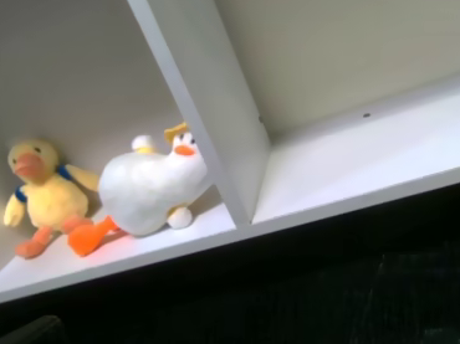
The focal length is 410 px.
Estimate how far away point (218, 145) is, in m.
0.309
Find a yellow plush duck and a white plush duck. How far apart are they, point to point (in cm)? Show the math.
Yellow plush duck: pixel (52, 195), depth ~ 45.0 cm
White plush duck: pixel (152, 183), depth ~ 34.8 cm
Gap in the image plane ~ 13.8 cm
Depth gap = 45.0 - 34.8 = 10.2 cm
Straight-line distance = sqrt(gap in the image plane**2 + depth gap**2) = sqrt(13.8**2 + 10.2**2) = 17.2 cm
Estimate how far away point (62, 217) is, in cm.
45.1
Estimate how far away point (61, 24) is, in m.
0.406
